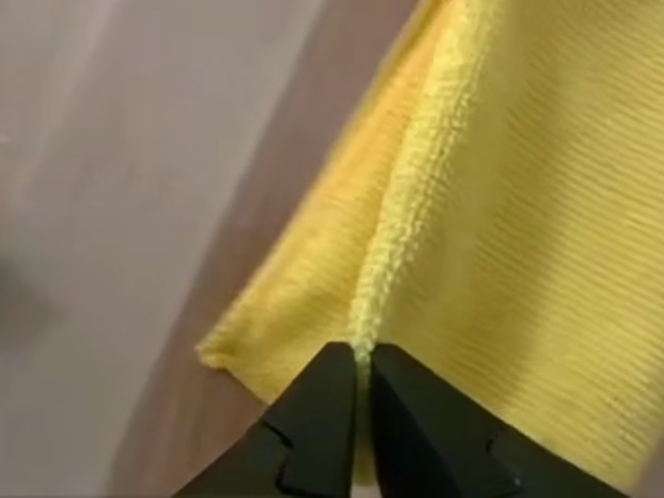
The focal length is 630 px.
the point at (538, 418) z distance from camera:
14.1 cm
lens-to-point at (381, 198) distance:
13.9 cm
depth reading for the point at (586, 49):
15.0 cm
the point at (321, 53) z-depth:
14.9 cm
